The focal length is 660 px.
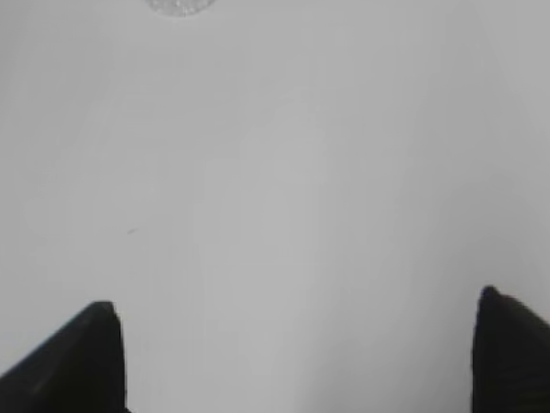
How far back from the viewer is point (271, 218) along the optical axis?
41.8 cm

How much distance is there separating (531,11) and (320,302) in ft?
0.872

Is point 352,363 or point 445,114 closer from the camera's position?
point 352,363

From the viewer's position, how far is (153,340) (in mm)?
389

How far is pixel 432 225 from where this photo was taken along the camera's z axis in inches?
15.84

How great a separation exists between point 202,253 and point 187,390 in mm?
83

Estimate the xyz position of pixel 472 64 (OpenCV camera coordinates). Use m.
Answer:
(0.137, -0.099, 0.456)

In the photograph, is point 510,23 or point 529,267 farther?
point 510,23

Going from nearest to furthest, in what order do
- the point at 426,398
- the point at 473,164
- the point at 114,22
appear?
the point at 426,398 → the point at 473,164 → the point at 114,22

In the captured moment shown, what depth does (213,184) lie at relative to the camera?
0.435 metres

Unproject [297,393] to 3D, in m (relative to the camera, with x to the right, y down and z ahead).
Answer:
(0.012, 0.102, 0.365)

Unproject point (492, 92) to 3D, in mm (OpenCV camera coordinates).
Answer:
(147, -77, 443)

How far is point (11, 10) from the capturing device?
0.531 m

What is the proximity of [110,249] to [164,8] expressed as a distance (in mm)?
195

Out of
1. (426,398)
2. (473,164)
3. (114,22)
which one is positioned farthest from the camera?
(114,22)

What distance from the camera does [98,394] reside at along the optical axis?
10.4 cm

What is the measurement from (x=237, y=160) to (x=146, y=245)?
3.19 inches

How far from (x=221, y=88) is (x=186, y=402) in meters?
0.217

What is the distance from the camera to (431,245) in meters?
0.396

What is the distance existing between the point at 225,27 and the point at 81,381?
0.430m

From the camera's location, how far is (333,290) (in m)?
0.391

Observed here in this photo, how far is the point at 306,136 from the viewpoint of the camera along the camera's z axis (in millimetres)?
444

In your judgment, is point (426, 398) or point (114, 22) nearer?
point (426, 398)
